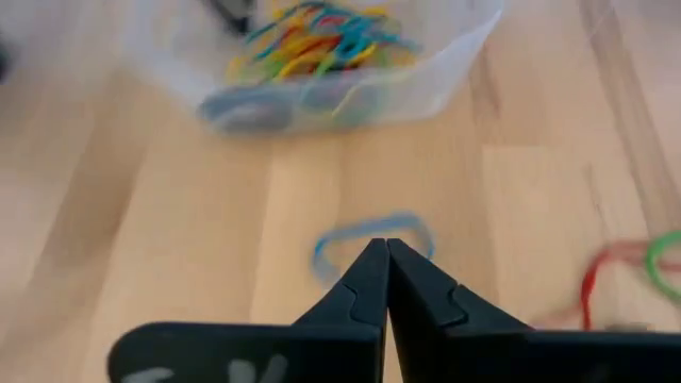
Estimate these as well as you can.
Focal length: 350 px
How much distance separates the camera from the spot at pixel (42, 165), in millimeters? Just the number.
246
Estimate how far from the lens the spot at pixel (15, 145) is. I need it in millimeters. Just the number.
254
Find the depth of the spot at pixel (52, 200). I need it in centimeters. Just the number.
23.5
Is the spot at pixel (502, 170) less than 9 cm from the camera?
no
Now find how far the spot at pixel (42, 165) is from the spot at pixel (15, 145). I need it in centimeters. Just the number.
3.2
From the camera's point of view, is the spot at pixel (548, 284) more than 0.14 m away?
yes
